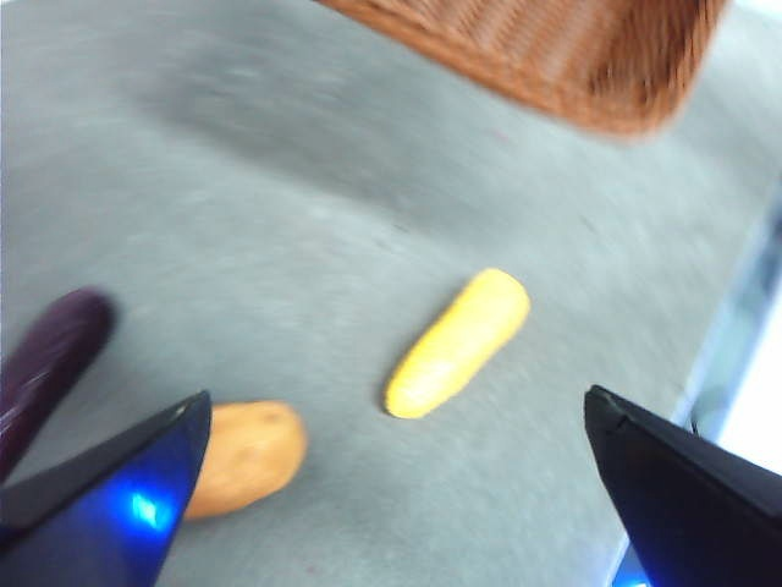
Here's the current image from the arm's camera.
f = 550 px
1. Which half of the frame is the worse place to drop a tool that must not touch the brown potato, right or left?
left
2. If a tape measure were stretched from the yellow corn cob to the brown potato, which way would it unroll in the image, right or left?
left
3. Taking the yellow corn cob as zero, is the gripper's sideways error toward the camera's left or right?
left
